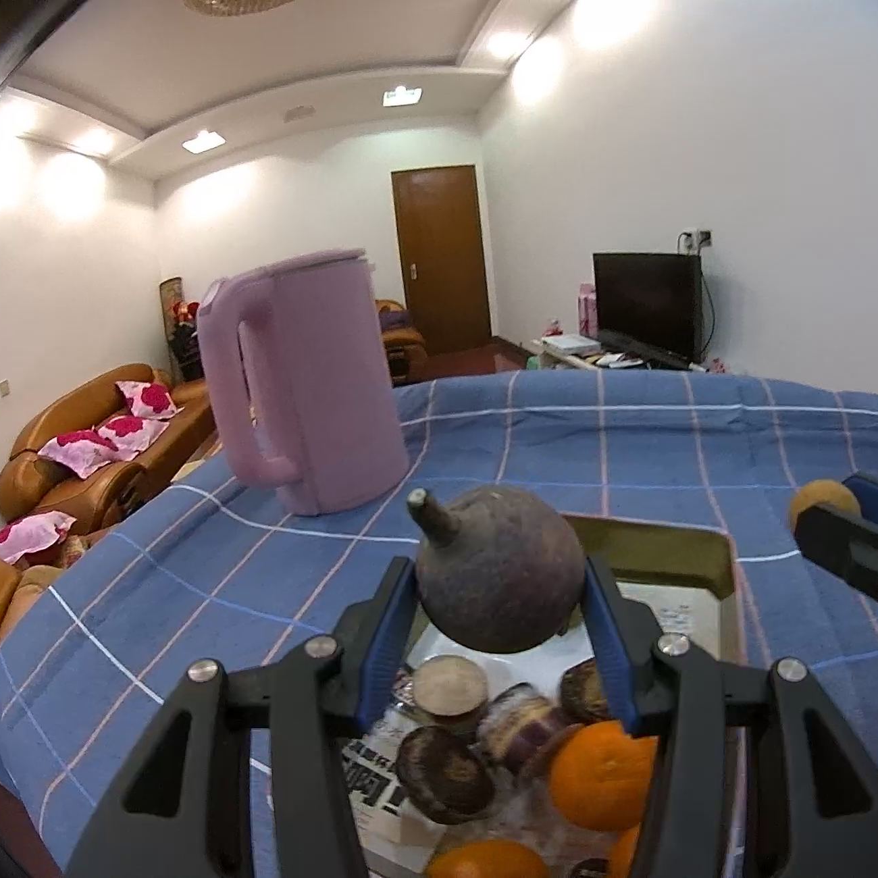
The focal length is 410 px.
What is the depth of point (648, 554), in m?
0.219
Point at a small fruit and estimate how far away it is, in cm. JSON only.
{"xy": [601, 775], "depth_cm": 10.5}
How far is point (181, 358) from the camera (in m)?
2.952
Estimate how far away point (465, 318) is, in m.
4.215
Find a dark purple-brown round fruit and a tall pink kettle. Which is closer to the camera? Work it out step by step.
Dark purple-brown round fruit: pixel (500, 565), depth ≈ 9.5 cm
Tall pink kettle: pixel (290, 336), depth ≈ 26.8 cm
Comparison: 9.5 < 26.8
Closer: dark purple-brown round fruit
